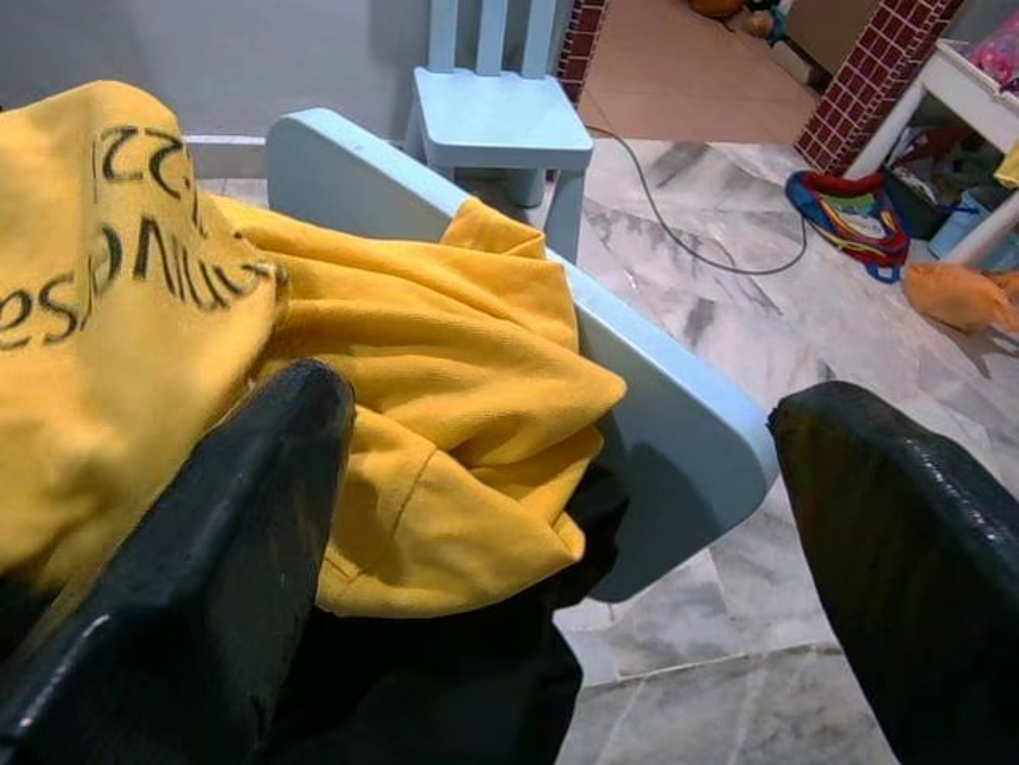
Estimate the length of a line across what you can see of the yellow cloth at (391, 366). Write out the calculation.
Physical size: about 17.7 cm
Edge pixels: (76, 332), (622, 391)
Size in pixels = sqrt((622 - 76)^2 + (391 - 332)^2) = 549 px
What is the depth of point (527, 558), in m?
0.224
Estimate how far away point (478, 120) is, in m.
1.081
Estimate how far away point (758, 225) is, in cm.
153.3
